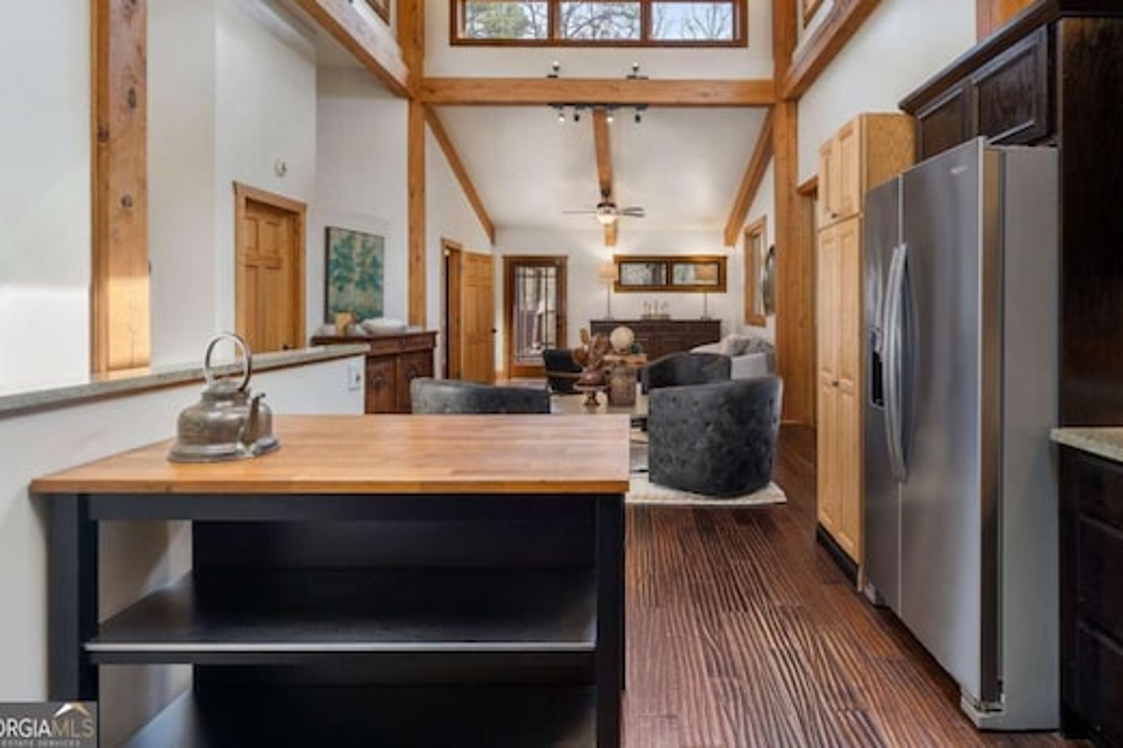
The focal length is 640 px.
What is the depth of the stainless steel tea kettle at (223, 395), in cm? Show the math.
Endpoints: (223, 332), (223, 461)
True size: about 29.8 cm
Apparent size = 461 - 332 = 129 px
Distance from the camera = focal length * true size / apparent size = 640 * 29.8 / 129 = 147.8 cm
